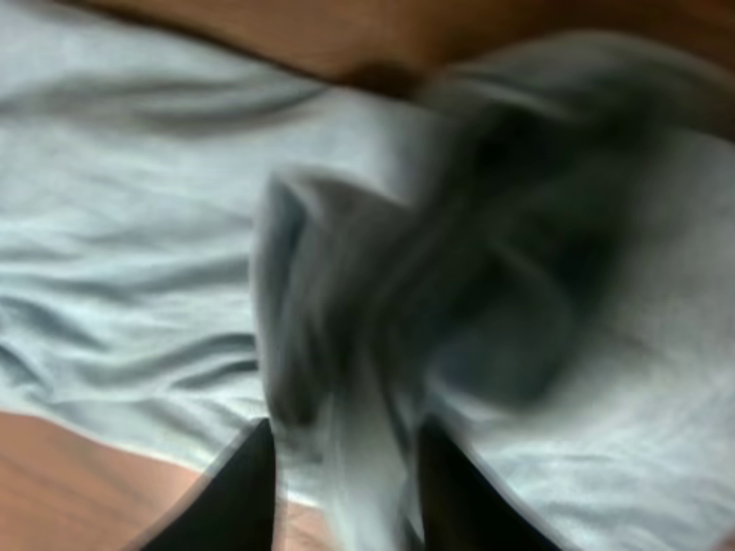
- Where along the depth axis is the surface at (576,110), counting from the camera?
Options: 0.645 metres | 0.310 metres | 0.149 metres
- 0.149 metres
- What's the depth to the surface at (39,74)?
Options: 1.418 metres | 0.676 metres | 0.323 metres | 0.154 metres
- 0.154 metres
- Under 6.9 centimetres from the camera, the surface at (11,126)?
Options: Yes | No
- No
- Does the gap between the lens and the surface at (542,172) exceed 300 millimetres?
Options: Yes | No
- No
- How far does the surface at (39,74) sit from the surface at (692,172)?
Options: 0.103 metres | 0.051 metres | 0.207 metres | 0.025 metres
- 0.207 metres
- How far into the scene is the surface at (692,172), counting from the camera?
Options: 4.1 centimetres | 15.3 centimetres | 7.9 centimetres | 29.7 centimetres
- 15.3 centimetres
